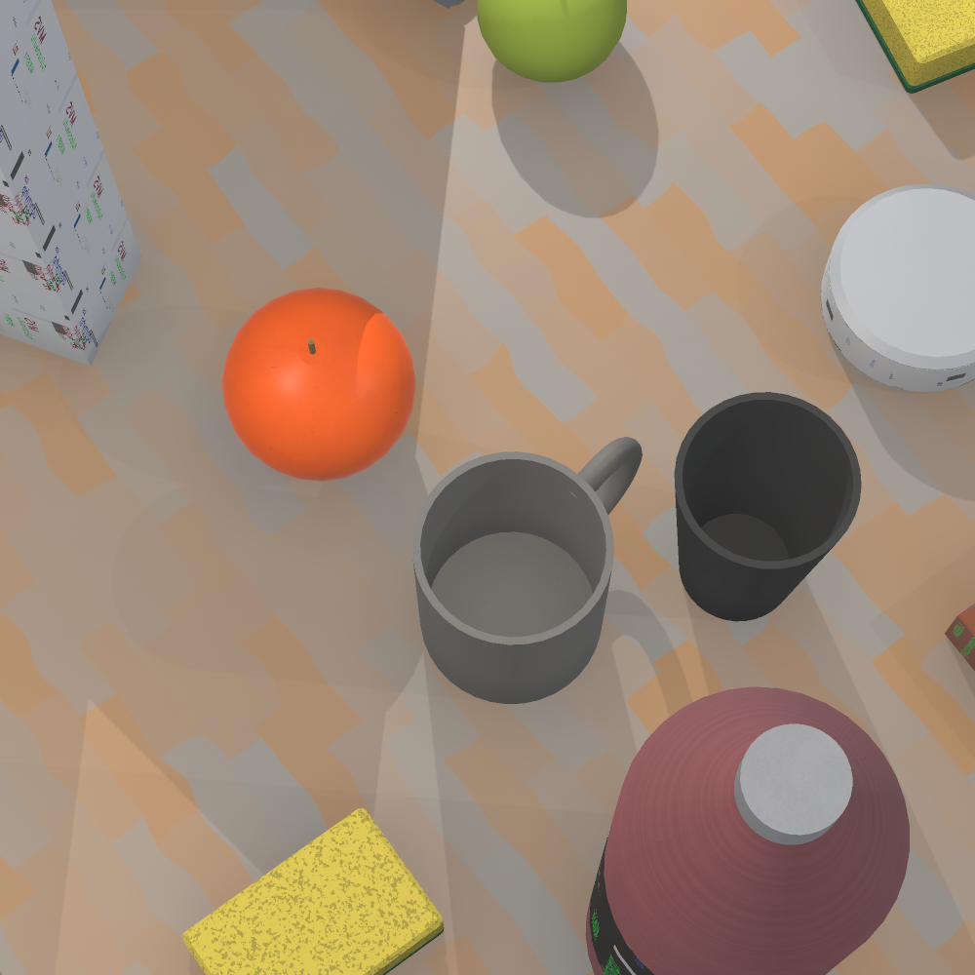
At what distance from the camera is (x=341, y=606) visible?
944mm

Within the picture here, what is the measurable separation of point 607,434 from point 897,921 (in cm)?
23.4

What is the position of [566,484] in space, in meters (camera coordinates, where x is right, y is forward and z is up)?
(0.030, 0.868, 0.001)

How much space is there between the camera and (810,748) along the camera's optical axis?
1.998 feet

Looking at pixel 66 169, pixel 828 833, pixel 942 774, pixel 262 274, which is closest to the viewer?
pixel 828 833

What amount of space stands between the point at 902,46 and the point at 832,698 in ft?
0.96

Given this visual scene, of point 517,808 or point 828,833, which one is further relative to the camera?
point 517,808

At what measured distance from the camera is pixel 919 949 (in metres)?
0.90

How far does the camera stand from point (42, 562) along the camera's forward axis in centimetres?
95.0

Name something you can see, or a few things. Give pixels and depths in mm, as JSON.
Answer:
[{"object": "cup", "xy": [760, 501], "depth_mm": 937}, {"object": "mug", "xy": [519, 568], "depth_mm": 945}]

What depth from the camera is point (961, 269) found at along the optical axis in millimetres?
954

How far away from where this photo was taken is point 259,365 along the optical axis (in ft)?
2.97

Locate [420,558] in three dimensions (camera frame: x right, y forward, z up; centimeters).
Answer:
(-2.5, 85.0, -2.6)

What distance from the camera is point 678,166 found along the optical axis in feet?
3.31

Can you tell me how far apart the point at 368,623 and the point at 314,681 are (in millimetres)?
33

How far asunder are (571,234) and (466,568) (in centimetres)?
16.1

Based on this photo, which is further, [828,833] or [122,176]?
[122,176]

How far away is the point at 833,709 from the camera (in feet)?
2.27
